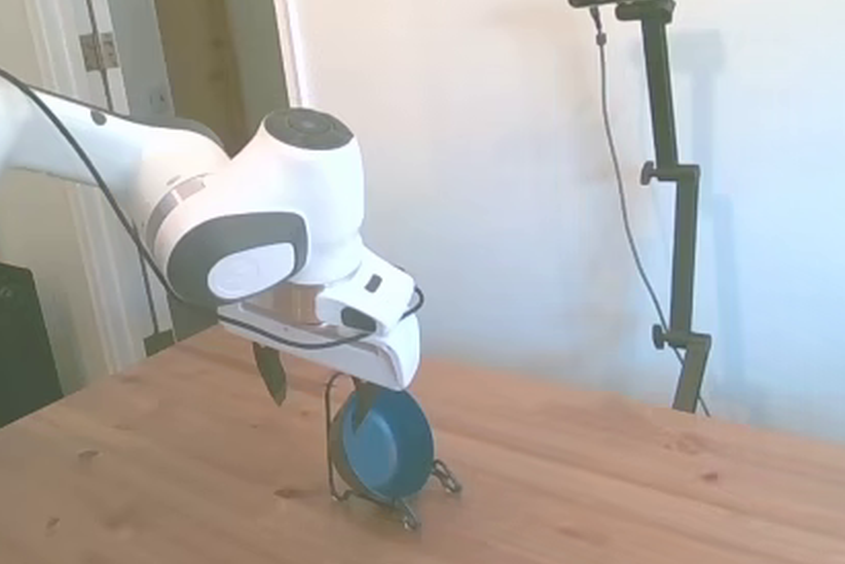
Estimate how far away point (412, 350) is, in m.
0.721
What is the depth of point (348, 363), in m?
0.744
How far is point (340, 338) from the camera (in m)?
0.733
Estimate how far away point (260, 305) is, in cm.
75.4
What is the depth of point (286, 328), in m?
0.753
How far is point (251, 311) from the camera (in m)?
0.761
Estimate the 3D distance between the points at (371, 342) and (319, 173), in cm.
18.4
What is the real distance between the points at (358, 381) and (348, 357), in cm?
3.9
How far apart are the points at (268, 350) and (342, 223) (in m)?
0.211
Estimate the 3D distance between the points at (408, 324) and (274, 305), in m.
0.118
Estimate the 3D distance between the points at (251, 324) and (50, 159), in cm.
25.2
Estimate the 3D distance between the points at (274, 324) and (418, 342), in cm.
13.5
